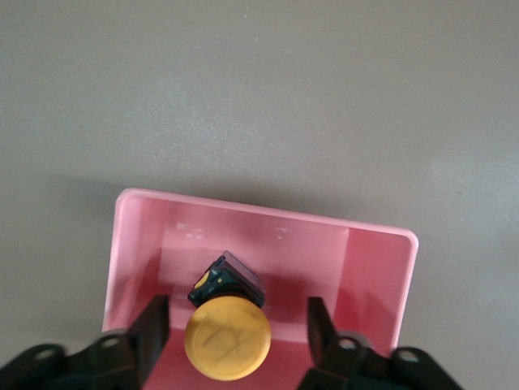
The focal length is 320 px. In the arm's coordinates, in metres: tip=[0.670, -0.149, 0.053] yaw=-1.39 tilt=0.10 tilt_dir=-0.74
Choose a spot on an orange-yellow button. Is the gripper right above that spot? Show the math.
Orange-yellow button: at (227, 335)
Going straight down, the gripper lands at: (240, 310)
Gap right in the picture: about -0.006 m
Gap up in the picture: about 0.000 m
Picture right, in the arm's axes = (cos(yaw), sin(yaw)) = (cos(-1.39), sin(-1.39)) = (0.180, -0.984)
Picture up, in the arm's axes = (-sin(yaw), cos(yaw)) = (0.984, 0.180)
Move = gap right * picture right + gap up * picture up = -0.006 * (0.180, -0.984) + 0.000 * (0.984, 0.180) = (-0.001, 0.006) m
Target = tip + move = (0.670, -0.149) + (-0.001, 0.006) = (0.669, -0.143) m
Length of the move = sqrt((-0.001)^2 + 0.006^2) = 0.006 m
Lined up (within 0.02 m)? 0.006 < 0.02, so yes
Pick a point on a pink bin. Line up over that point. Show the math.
Pink bin: at (378, 277)
Going straight down, the gripper lands at: (240, 310)
Gap right in the picture: about 0.080 m
Gap up in the picture: about 0.011 m
Picture right, in the arm's axes = (cos(yaw), sin(yaw)) = (cos(-1.39), sin(-1.39)) = (0.180, -0.984)
Picture up, in the arm's axes = (-sin(yaw), cos(yaw)) = (0.984, 0.180)
Move = gap right * picture right + gap up * picture up = 0.080 * (0.180, -0.984) + 0.011 * (0.984, 0.180) = (0.025, -0.077) m
Target = tip + move = (0.670, -0.149) + (0.025, -0.077) = (0.695, -0.226) m
Length of the move = sqrt(0.025^2 + (-0.077)^2) = 0.081 m
Lined up already (within 0.02 m)? 0.081 >= 0.02, so no
